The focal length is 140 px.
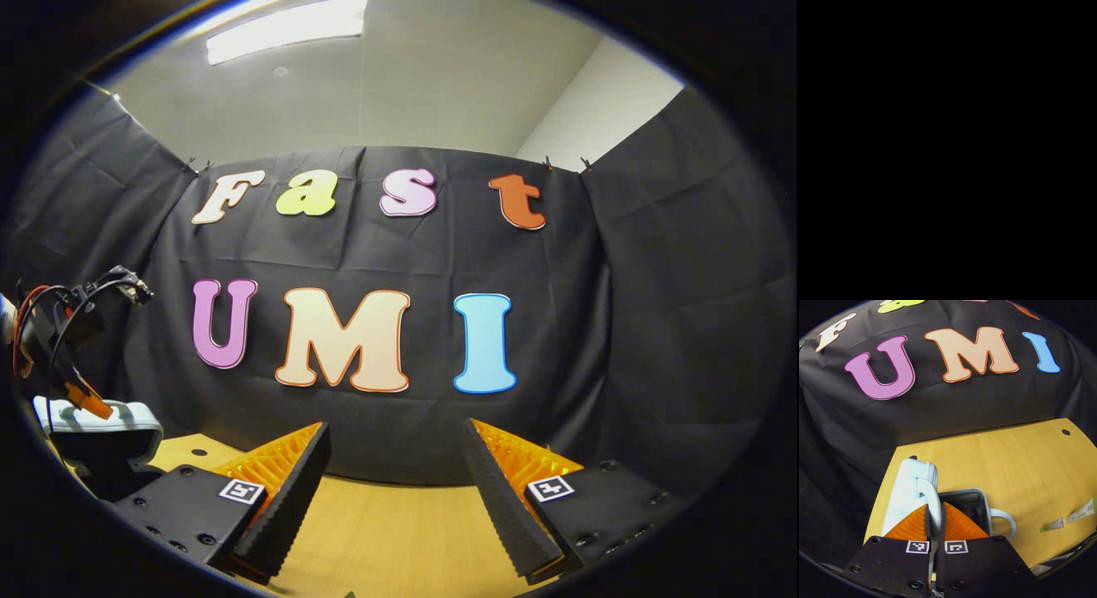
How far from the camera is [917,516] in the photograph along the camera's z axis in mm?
106

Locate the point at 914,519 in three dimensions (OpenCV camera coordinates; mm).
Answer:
(-29, 72, 101)

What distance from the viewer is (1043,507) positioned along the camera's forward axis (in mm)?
271

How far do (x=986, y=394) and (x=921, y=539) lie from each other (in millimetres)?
460

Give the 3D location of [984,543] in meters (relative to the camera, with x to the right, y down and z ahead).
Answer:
(0.026, 0.071, 0.064)

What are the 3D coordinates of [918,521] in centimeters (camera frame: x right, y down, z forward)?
(-2.4, 7.2, 9.8)

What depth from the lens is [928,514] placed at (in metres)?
0.11

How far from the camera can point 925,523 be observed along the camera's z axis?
96 millimetres

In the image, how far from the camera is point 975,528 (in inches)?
3.56

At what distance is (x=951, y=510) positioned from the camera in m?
0.12

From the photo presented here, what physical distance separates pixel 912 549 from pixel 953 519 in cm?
5.4

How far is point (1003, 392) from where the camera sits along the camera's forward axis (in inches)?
15.54

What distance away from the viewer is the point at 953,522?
0.10 metres

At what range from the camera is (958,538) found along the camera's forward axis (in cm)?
7.8
